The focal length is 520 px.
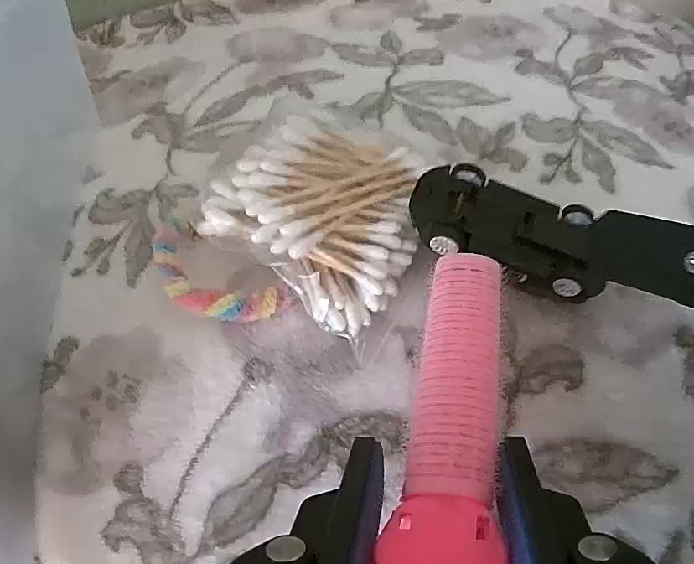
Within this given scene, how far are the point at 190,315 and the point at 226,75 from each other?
0.513 ft

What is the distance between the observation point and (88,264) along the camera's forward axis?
0.671ft

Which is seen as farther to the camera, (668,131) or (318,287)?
(668,131)

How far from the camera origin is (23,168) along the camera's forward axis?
17.3 cm

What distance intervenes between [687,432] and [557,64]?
221mm

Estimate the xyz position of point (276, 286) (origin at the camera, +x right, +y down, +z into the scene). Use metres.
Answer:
(-0.025, 0.001, 0.182)

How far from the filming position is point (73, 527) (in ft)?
0.47

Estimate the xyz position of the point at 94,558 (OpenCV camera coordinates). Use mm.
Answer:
(-87, 87, 137)

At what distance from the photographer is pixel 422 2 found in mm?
313

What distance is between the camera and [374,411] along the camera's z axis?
0.528 ft

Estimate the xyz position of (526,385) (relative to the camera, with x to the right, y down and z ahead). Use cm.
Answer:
(5.9, 3.4, 16.1)

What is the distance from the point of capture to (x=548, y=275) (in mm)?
163

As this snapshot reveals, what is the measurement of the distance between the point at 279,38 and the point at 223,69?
0.04m

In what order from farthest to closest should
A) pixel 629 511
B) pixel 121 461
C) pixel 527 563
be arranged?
1. pixel 121 461
2. pixel 629 511
3. pixel 527 563

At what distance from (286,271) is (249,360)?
33 mm

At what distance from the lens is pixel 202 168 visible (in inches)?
9.08

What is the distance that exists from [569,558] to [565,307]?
124 mm

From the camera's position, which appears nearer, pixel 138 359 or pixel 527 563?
pixel 527 563

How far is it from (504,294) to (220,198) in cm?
10.6

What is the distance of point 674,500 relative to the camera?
0.13 metres

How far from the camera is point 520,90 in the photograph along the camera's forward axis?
0.832 feet

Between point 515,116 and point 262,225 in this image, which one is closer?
point 262,225

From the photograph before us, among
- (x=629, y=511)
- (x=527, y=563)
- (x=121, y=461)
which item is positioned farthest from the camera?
(x=121, y=461)
